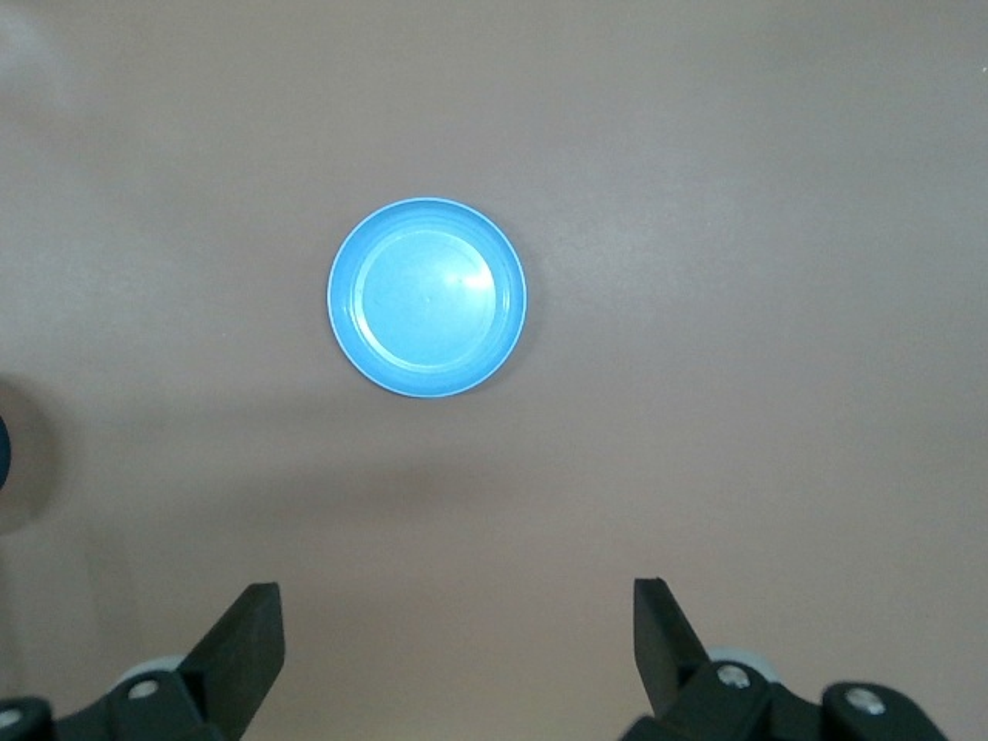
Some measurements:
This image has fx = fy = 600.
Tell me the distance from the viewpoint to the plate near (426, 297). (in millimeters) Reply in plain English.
The camera is separated from the plate near (426, 297) by 604 millimeters.
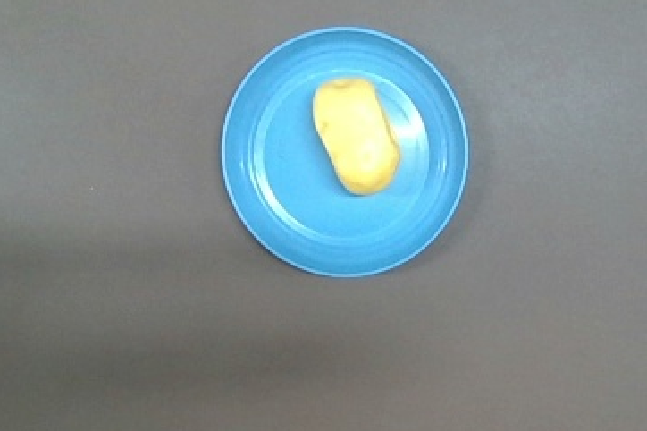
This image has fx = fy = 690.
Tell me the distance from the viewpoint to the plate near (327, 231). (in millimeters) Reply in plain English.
The camera is separated from the plate near (327, 231) by 574 millimeters.
